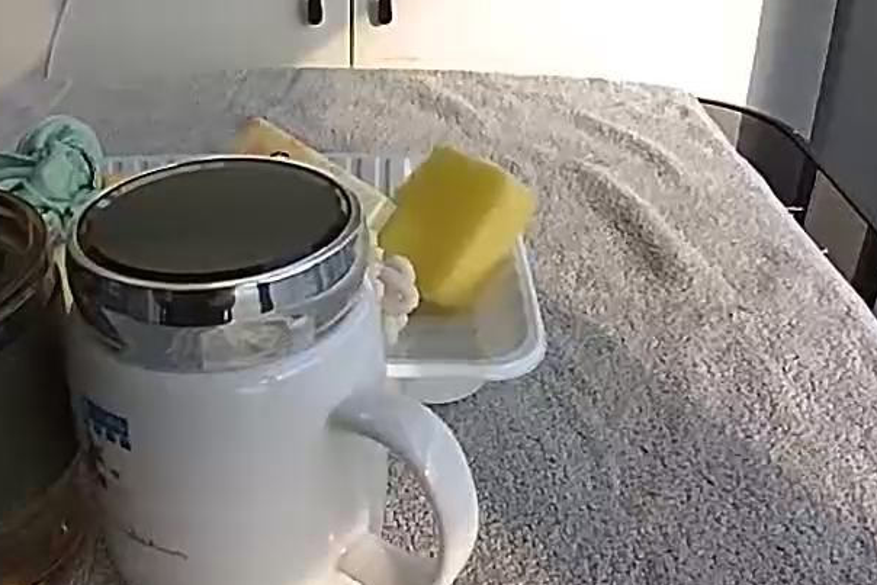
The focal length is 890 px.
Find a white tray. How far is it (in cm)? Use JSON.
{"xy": [472, 334], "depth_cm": 38.5}
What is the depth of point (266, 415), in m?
0.21
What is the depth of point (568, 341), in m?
0.39
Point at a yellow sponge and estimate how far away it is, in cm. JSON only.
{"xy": [465, 218], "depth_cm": 37.5}
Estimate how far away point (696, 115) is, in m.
0.64
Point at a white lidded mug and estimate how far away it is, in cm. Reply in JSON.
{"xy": [240, 443], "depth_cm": 21.1}
